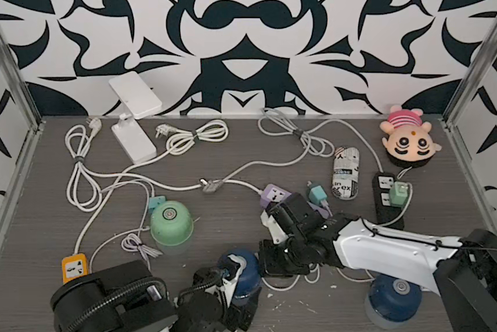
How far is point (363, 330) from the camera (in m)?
0.866
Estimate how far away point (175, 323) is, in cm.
52.9
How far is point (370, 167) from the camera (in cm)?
111.3
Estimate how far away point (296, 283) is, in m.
0.893
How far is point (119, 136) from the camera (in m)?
1.150
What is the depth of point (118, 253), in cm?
96.4
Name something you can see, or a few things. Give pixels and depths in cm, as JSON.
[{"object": "cream thick power cord", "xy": [211, 185], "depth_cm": 104.9}, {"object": "pink cartoon face toy", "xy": [407, 140], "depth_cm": 106.5}, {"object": "white folding desk lamp", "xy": [138, 102], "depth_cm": 91.0}]
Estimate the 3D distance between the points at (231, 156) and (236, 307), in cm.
44.4
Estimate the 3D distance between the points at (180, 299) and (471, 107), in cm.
96.4
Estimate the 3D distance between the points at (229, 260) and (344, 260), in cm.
22.2
